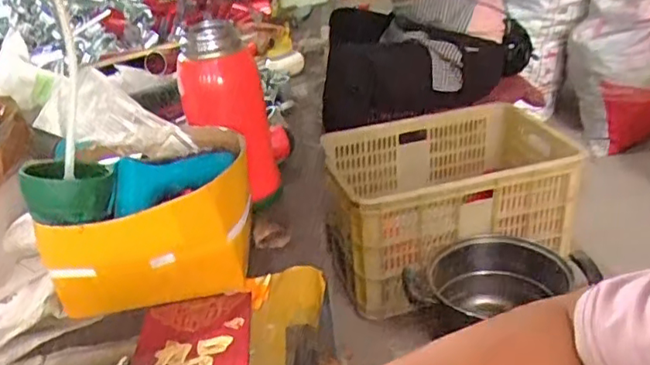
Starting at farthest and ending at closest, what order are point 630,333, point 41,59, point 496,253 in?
1. point 496,253
2. point 41,59
3. point 630,333

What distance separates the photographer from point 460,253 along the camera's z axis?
1.228 m

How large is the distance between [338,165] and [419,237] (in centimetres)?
35.3

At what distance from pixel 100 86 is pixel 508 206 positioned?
925 mm

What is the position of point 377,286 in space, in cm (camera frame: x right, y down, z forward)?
(11.5, 23.0, 129.3)

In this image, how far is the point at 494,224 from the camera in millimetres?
1255

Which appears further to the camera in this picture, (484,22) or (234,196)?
(484,22)

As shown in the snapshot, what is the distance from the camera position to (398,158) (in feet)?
5.073

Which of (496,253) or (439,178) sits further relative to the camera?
(439,178)

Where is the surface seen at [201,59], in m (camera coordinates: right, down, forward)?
(-0.116, -0.115, 0.550)

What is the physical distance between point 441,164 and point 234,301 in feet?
4.001

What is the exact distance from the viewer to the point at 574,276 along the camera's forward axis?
112.7cm

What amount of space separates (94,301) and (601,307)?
1.249 feet

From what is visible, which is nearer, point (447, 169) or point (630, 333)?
point (630, 333)

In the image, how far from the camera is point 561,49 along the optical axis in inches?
73.79

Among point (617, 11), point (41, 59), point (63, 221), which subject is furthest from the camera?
point (617, 11)

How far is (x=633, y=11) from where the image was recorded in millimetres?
1785

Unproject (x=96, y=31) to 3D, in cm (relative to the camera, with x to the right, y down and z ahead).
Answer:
(-44.9, -29.7, 115.1)

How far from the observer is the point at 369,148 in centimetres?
152.1

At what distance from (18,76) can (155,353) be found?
0.419 metres

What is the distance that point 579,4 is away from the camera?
70.45 inches

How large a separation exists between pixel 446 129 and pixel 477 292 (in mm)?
477

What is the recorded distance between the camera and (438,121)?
5.026ft
